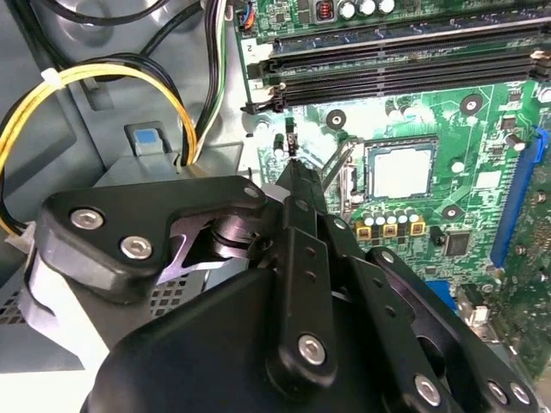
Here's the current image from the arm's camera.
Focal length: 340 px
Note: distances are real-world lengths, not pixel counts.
Prompt: Find the distance between pixel x=182, y=104 and pixel x=484, y=116. Round it.
Response: About 7 inches.

Prompt: What depth would a depth sensor at the camera report for pixel x=182, y=104? Round it.
Response: About 7 inches.

Prompt: Camera-to-pixel x=226, y=61 range? Round it.
Response: About 7 inches.

Prompt: Judge whether pixel x=484, y=116 lies more than 20 inches away from the camera. Write 1 for yes and 0 for no.
Response: 0

Prompt: Pixel x=448, y=76 is how far from the camera? Round it.
Response: About 7 inches.

Prompt: Pixel x=226, y=61 from pixel x=410, y=102, distance? Round it.
Response: About 4 inches.

Prompt: What is the depth value of pixel x=81, y=194? Round it.
Response: About 3 inches.

Prompt: Determine whether pixel x=185, y=318 is positioned at a distance of less than 1.6 inches from the camera. Write 1 for yes and 0 for no.
Response: 0

